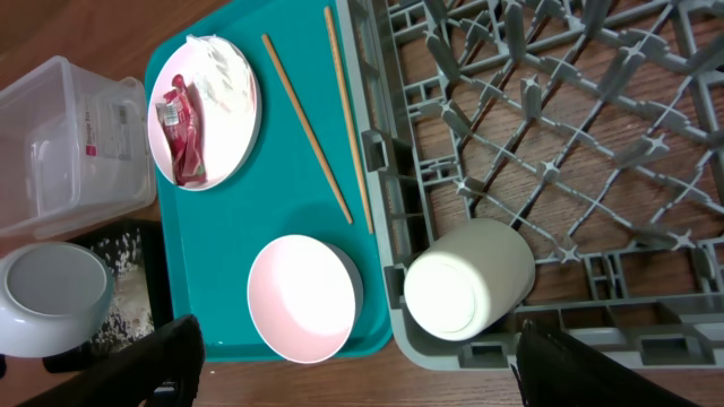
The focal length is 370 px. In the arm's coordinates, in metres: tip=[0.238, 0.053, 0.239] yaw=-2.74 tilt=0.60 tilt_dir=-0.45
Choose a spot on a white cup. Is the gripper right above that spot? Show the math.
White cup: pixel (471, 276)
Spot straight below the gripper: (452, 263)
Error right in the picture ≈ 0.011 m
Error up in the picture ≈ -0.007 m
Picture right, in the arm's axes = (cos(yaw), sin(yaw)) = (cos(-2.74), sin(-2.74)) = (-0.920, -0.391)
Picture up, in the arm's axes = (-sin(yaw), cos(yaw)) = (0.391, -0.920)
Move = error right × picture right + error up × picture up = 0.011 × (-0.920, -0.391) + (-0.007) × (0.391, -0.920) = (-0.013, 0.002) m
Goal = tip + move = (0.238, 0.053) + (-0.013, 0.002) = (0.225, 0.055) m
Length of the move = √((-0.013)² + 0.002²) = 0.013 m
Lined up (within 0.02 m)? 0.013 < 0.02, so yes
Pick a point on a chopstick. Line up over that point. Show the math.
Chopstick: pixel (265, 37)
Spot straight below the gripper: (452, 263)
Error right in the picture ≈ -0.233 m
Error up in the picture ≈ 0.226 m
Picture right, in the arm's axes = (cos(yaw), sin(yaw)) = (cos(-2.74), sin(-2.74)) = (-0.920, -0.391)
Picture up, in the arm's axes = (-sin(yaw), cos(yaw)) = (0.391, -0.920)
Move = error right × picture right + error up × picture up = -0.233 × (-0.920, -0.391) + 0.226 × (0.391, -0.920) = (0.303, -0.117) m
Goal = tip + move = (0.238, 0.053) + (0.303, -0.117) = (0.541, -0.064) m
Length of the move = √(0.303² + (-0.117)²) = 0.325 m
Lined up before the move (within 0.02 m)? 0.325 ≥ 0.02, so no
